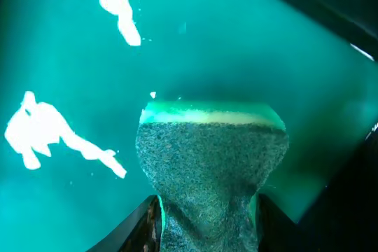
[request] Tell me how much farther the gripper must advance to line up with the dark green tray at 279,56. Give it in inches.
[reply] Measured along the approach axis, the fingertips are short of the dark green tray at 279,56 by 1.3 in.
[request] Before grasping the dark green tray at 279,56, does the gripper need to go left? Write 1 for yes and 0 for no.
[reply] 0
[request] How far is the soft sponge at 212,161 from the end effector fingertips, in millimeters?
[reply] From the fingertips, the distance to the soft sponge at 212,161 comes to 25 mm.
